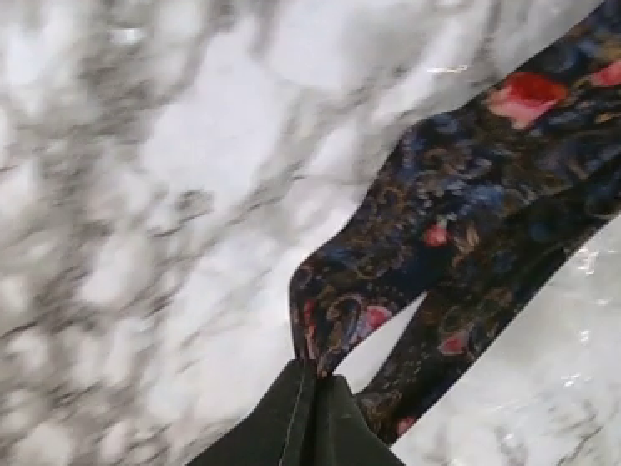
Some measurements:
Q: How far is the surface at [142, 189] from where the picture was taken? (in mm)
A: ~239 mm
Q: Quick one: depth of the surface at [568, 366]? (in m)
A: ~0.215 m
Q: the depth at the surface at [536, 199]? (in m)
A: ~0.180 m
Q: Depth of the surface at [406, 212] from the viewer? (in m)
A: ~0.184 m
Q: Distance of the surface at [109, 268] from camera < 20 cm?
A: no
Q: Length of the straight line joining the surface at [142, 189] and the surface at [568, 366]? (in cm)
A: ~16.1 cm
